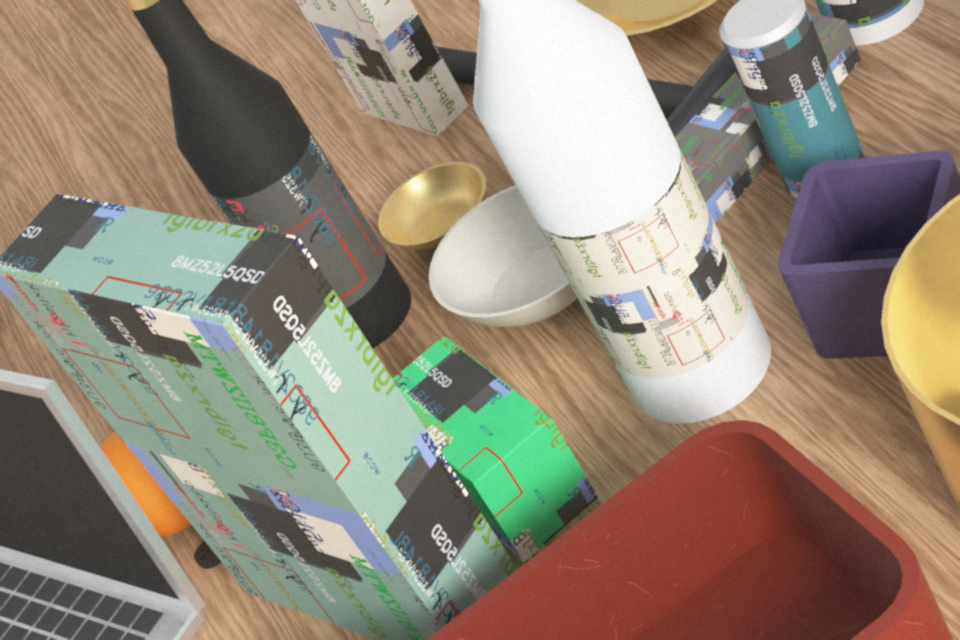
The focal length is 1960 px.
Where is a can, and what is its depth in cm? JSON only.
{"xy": [789, 86], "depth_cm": 115.9}
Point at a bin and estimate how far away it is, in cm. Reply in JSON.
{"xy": [858, 229], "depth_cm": 116.0}
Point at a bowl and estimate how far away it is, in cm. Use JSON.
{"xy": [499, 266], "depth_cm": 130.3}
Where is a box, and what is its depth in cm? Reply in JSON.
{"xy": [257, 412], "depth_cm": 95.4}
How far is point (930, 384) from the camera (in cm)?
101.5
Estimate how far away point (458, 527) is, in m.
1.040
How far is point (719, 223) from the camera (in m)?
1.250
